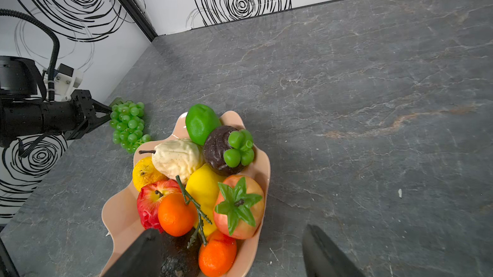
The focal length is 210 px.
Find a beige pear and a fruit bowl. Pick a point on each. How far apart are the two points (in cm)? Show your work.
Beige pear: pixel (177, 157), depth ≈ 28.7 cm
Fruit bowl: pixel (121, 216), depth ≈ 31.1 cm
Difference across the image ≈ 12.2 cm
Depth difference = 31.1 − 28.7 = 2.4 cm
Total distance = √(difference across the image² + depth difference²) = √(12.2² + 2.4²) = 12.4 cm
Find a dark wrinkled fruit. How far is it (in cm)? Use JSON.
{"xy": [179, 268], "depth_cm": 20.6}
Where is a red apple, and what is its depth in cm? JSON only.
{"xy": [149, 199], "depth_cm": 27.5}
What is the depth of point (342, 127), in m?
0.30
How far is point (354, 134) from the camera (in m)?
0.29
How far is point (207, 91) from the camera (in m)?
0.49
